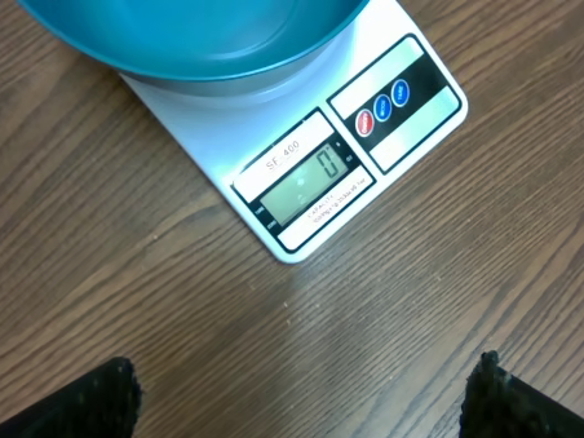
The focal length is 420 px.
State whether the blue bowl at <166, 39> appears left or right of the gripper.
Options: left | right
left
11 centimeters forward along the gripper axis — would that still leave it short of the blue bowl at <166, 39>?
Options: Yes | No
Yes
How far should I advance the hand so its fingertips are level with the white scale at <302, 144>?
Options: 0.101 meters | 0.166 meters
0.166 meters
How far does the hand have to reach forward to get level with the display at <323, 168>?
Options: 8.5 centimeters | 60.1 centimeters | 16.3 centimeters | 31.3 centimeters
16.3 centimeters
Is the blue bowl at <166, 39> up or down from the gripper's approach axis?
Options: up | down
up
